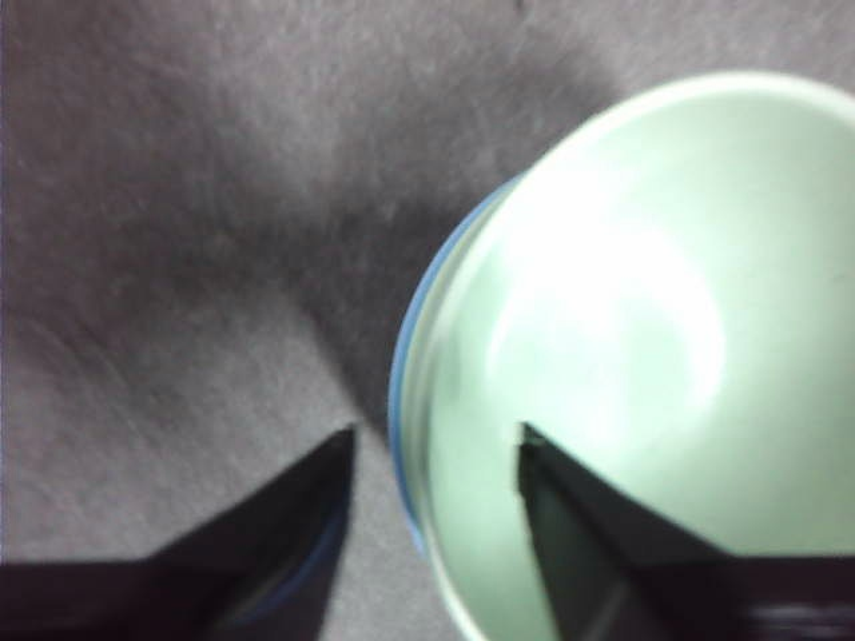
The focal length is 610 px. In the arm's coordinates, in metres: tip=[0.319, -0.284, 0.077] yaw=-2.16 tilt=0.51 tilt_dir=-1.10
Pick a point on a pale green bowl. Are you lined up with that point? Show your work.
Pale green bowl: at (648, 301)
Where the gripper would land: (420, 436)
Error right in the picture ≈ 0.080 m
Error up in the picture ≈ 0.037 m
Picture right, in the arm's axes = (cos(yaw), sin(yaw)) = (cos(-2.16), sin(-2.16)) = (-0.556, -0.831)
Picture up, in the arm's axes = (-sin(yaw), cos(yaw)) = (0.831, -0.556)
Move = error right · picture right + error up · picture up = 0.080 · (-0.556, -0.831) + 0.037 · (0.831, -0.556) = (-0.014, -0.087) m
Goal = tip + move = (0.319, -0.284) + (-0.014, -0.087) = (0.305, -0.371) m
Distance to move = √((-0.014)² + (-0.087)²) = 0.088 m
Lined up (within 0.02 m)? 0.088 ≥ 0.02, so no
